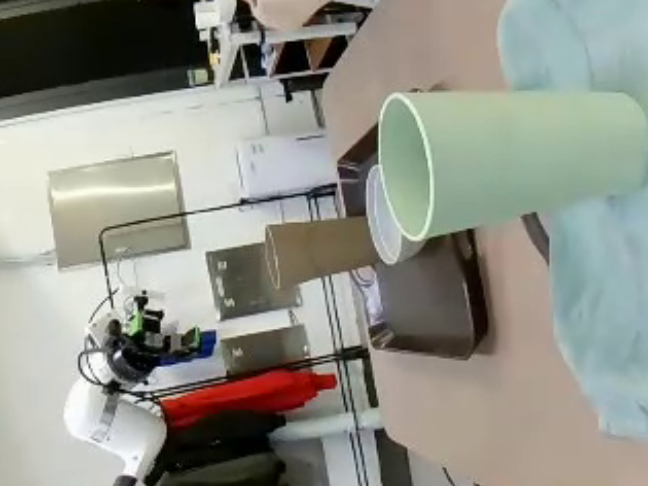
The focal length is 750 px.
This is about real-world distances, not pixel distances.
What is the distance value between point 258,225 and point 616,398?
3.906m

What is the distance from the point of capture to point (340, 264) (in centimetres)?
97.6

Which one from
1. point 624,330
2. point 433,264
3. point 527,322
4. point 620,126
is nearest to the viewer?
point 620,126

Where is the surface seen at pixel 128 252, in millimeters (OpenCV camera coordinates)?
(-1112, 41, 4166)

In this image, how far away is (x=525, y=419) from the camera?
693 mm

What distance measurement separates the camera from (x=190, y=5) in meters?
4.500

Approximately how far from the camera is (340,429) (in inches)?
168.11

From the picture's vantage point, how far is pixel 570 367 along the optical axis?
55.2 cm

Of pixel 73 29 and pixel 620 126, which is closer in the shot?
pixel 620 126

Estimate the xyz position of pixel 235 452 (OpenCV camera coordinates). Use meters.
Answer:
(-0.496, 1.168, 4.060)

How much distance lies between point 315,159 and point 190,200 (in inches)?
30.94

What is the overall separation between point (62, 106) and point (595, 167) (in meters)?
4.267

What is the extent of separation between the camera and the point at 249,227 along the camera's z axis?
4351mm

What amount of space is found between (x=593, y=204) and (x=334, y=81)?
67.7cm

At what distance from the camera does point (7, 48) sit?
423.5 centimetres

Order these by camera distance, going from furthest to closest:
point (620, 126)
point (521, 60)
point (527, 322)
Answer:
point (527, 322), point (521, 60), point (620, 126)

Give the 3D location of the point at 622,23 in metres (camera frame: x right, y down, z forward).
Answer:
(0.192, -0.145, 0.445)

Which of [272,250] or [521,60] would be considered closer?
[521,60]

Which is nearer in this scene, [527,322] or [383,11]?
[527,322]

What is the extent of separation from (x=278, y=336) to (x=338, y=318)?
37.1cm

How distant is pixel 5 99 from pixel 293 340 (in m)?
2.266

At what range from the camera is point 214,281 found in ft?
13.964

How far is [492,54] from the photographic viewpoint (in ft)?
2.092
